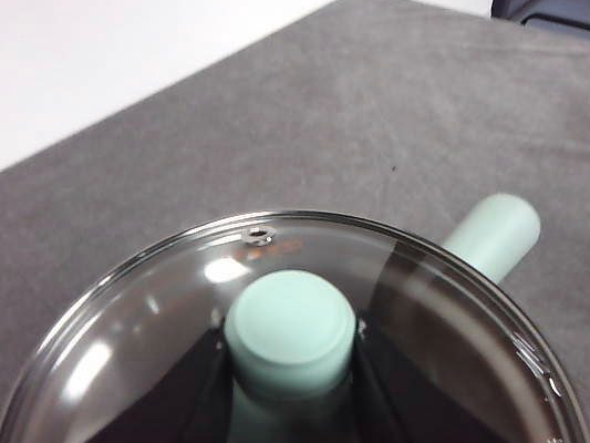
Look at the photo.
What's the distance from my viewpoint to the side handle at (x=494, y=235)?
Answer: The side handle at (x=494, y=235) sits about 9.0 in away.
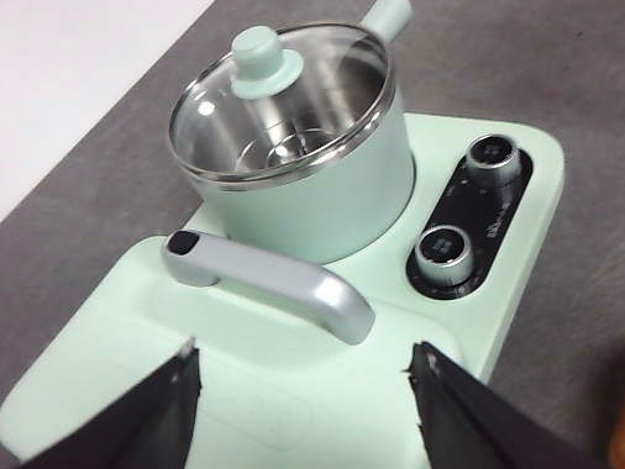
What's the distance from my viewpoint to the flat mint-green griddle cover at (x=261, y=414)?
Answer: The flat mint-green griddle cover at (x=261, y=414) sits about 11.5 in away.
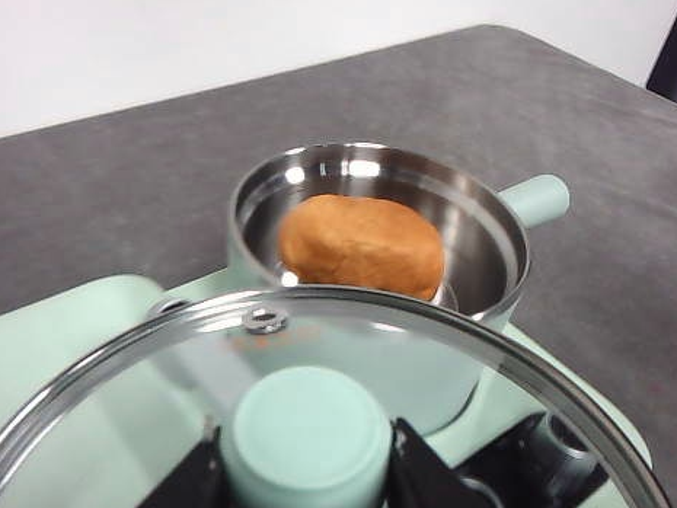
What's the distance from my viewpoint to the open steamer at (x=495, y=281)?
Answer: The open steamer at (x=495, y=281) sits about 14.4 in away.
